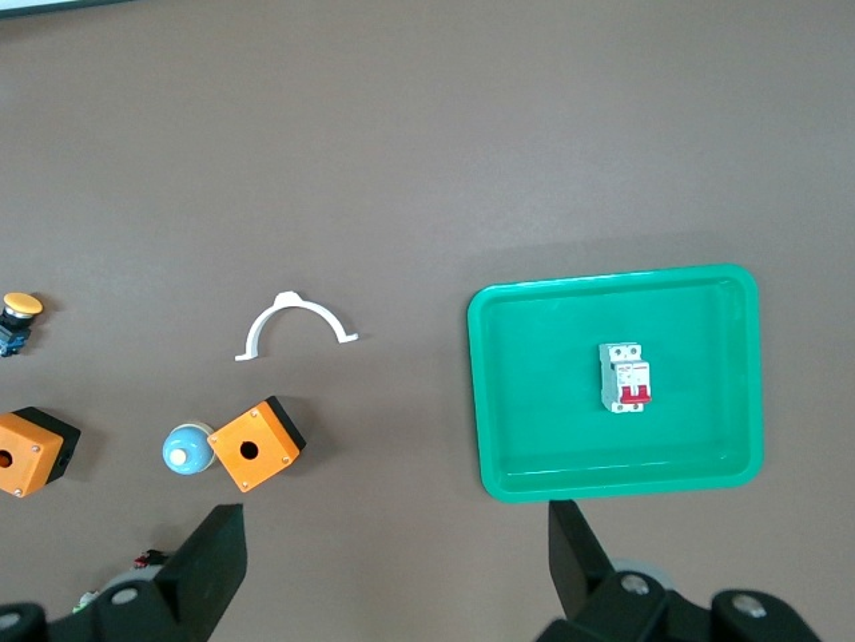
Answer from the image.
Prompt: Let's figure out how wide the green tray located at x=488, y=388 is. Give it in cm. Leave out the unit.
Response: 33.1

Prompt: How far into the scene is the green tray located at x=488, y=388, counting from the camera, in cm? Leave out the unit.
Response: 61.5

